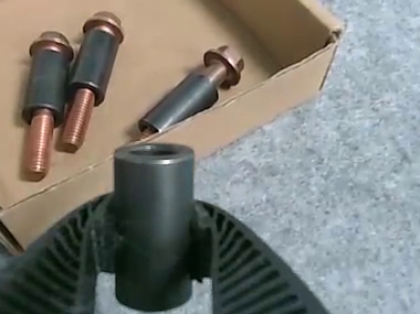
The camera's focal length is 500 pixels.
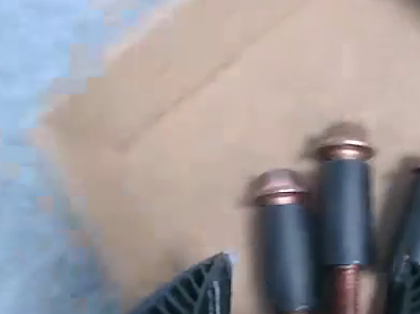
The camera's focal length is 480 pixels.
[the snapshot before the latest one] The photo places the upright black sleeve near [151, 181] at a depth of 11.0 centimeters.
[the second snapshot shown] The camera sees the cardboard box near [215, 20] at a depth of 17.9 centimeters.
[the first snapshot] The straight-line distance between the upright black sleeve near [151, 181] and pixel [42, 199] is 6.9 centimeters.
